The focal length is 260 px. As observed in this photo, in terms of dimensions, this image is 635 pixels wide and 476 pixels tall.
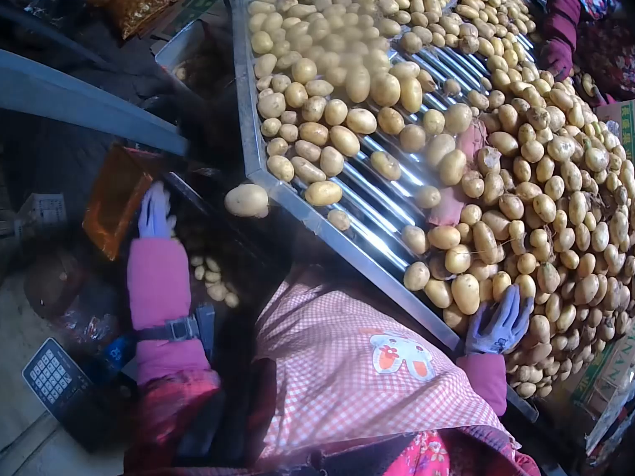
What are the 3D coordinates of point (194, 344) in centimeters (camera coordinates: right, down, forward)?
(-17.4, 15.2, 31.4)

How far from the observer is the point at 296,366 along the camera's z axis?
0.20 meters

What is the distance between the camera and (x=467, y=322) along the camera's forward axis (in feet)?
1.26

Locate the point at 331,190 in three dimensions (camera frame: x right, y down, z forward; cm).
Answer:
(2.2, -7.2, 39.3)

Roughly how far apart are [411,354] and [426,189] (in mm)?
258

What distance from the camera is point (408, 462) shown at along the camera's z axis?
106 mm

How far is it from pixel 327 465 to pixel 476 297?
0.37 metres

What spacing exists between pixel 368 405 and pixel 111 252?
33.85 inches

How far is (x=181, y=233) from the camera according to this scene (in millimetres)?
739

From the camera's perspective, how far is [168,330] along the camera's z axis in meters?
0.30

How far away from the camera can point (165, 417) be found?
0.15 meters

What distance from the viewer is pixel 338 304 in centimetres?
40.1

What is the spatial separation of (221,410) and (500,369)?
1.348ft

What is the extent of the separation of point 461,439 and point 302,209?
330 millimetres

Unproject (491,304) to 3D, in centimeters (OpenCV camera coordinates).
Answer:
(31.6, 11.9, 37.9)

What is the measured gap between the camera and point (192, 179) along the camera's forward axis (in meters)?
0.70

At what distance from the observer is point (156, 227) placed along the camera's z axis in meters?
0.31
